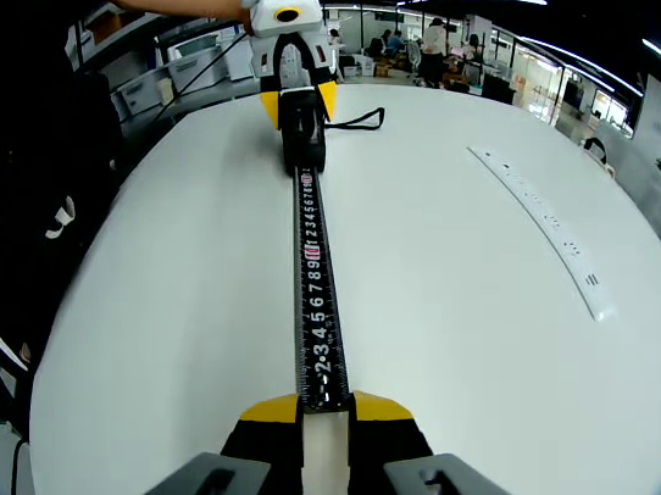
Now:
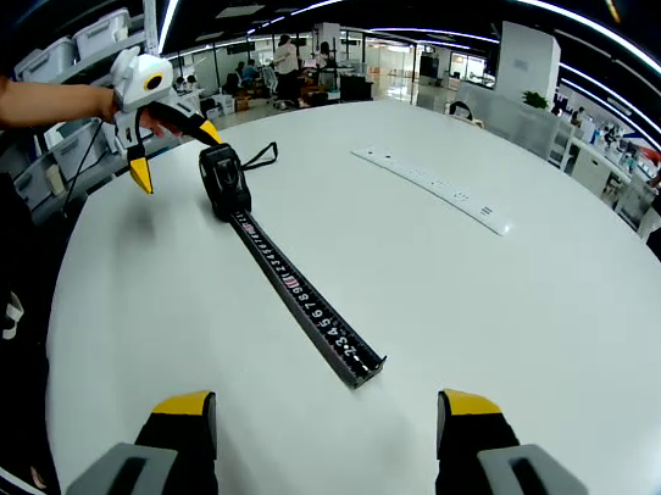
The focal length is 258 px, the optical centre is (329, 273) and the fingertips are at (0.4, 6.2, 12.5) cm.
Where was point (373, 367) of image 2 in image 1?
[335, 402]
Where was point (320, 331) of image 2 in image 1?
[304, 324]
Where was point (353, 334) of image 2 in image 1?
[338, 348]
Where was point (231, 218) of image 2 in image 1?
[293, 167]
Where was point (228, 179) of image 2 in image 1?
[298, 126]
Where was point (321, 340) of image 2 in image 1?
[299, 336]
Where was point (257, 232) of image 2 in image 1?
[313, 186]
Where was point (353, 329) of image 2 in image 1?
[341, 342]
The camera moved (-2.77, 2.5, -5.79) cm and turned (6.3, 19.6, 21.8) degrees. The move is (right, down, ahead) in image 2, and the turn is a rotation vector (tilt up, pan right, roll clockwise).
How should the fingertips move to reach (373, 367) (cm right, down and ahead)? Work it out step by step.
Same point in image 1: (335, 402)
Lens distortion: too large to triangulate
Depth by eye ≈ 16.0 cm
Right of the camera ≈ 2.9 cm
Down from the camera ≈ 6.2 cm
From the fingertips = (right, down, depth) - fingertips = (2.9, 6.2, 16.0) - (0.4, 6.2, 12.5) = (2.5, 0.0, 3.5) cm
Would the fingertips close on that exact spot? no
